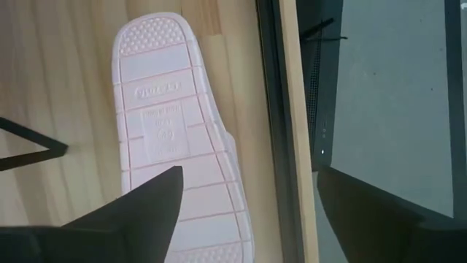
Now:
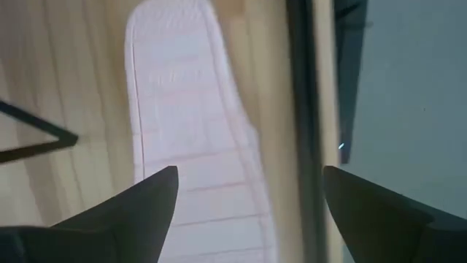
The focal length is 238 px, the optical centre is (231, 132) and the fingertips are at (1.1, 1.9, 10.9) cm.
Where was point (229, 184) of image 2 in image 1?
[208, 185]
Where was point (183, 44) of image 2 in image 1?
[165, 60]
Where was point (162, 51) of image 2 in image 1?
[146, 66]
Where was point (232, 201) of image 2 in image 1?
[210, 200]
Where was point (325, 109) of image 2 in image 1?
[295, 115]
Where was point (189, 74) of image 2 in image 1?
[171, 86]
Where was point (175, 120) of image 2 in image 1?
[158, 128]
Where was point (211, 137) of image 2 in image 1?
[191, 143]
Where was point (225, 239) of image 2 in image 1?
[205, 236]
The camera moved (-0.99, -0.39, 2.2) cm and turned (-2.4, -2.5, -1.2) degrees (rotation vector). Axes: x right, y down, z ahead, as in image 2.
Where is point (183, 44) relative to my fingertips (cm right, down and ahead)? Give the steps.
In image 1: (165, 60)
Lens distortion: small
Corrected for the turn = (165, 60) rotated by (2.4, 2.5, 1.2) degrees = (177, 49)
Disparity in x = 177 - 183 = -6 px, too small to triangulate
Estimated depth ~ 18.6 cm
Right of the camera = (x - centre x) * depth / focal length = (183 - 231) * 18.6 / 238 = -3.8 cm
Down from the camera = (y - centre y) * depth / focal length = (44 - 132) * 18.6 / 238 = -6.9 cm
Offset = (right, down, depth) - fingertips = (-3.8, -6.9, 18.6) - (1.1, 1.9, 10.9) = (-4.9, -8.8, 7.7) cm
Would the fingertips close on that exact spot? no
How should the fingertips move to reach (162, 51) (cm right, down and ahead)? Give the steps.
In image 1: (146, 66)
Lens distortion: small
Corrected for the turn = (146, 66) rotated by (2.4, 2.5, 1.2) degrees = (158, 55)
Disparity in x = 158 - 162 = -4 px, too small to triangulate
Estimated depth ~ 18.7 cm
Right of the camera = (x - centre x) * depth / focal length = (162 - 231) * 18.7 / 238 = -5.4 cm
Down from the camera = (y - centre y) * depth / focal length = (51 - 132) * 18.7 / 238 = -6.4 cm
Offset = (right, down, depth) - fingertips = (-5.4, -6.4, 18.7) - (1.1, 1.9, 10.9) = (-6.5, -8.3, 7.8) cm
Would the fingertips close on that exact spot? no
